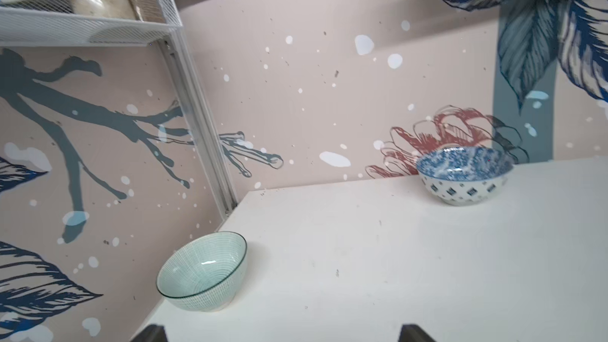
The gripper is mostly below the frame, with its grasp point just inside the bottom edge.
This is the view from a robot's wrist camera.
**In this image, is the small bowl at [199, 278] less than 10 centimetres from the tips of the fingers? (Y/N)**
N

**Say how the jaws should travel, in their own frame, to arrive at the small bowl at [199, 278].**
left: 11.5 centimetres, down: 16.8 centimetres and forward: 19.6 centimetres

